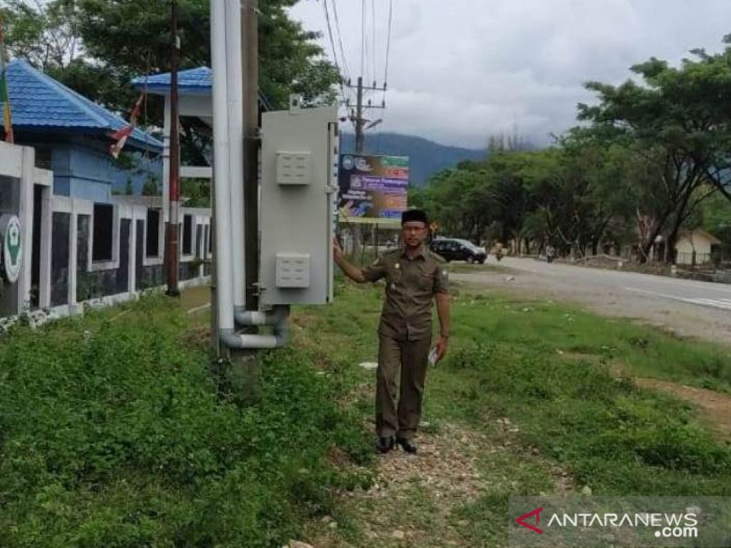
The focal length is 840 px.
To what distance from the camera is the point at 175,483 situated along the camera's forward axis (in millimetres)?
4176

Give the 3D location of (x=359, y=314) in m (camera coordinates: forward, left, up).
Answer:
(15.41, 0.11, -0.74)

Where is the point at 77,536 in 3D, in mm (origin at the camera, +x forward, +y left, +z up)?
(3332, 1137, -1036)

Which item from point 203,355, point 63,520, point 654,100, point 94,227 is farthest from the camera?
point 654,100

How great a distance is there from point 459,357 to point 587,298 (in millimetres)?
13301

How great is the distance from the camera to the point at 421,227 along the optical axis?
5.55 m

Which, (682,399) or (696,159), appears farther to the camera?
(696,159)

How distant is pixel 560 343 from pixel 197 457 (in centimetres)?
870

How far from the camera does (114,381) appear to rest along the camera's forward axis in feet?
19.2

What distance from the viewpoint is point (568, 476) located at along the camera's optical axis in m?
5.15

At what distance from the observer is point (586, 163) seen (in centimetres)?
5522

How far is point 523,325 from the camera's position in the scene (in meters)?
14.0

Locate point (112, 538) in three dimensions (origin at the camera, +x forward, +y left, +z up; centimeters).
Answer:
(342, 102, -107)

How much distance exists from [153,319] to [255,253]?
5.29 meters

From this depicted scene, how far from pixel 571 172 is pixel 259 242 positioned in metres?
54.8

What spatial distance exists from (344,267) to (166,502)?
2333 mm

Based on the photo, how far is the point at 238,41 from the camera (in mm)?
5745

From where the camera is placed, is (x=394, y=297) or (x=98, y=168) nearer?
(x=394, y=297)

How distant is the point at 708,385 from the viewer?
30.3 feet

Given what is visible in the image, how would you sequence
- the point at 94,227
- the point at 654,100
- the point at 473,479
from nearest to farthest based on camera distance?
the point at 473,479, the point at 94,227, the point at 654,100

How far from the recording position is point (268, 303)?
5553 millimetres

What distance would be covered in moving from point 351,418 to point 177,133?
41.8 ft

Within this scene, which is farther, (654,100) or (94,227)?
(654,100)
